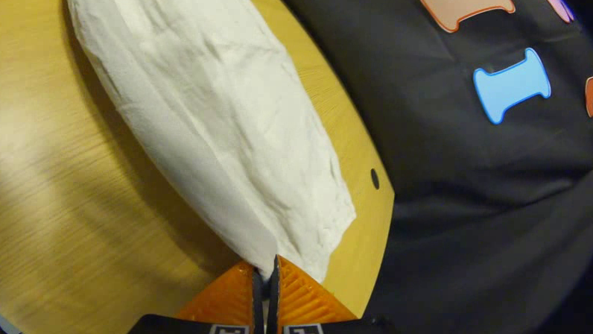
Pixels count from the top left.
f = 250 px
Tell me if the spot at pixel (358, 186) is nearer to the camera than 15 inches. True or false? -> False
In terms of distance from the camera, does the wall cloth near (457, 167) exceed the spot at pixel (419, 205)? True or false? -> False
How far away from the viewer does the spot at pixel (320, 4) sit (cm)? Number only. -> 51.4
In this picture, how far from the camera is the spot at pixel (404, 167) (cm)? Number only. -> 69.6
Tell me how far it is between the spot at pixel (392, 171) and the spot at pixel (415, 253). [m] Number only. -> 0.383
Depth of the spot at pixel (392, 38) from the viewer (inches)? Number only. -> 19.8
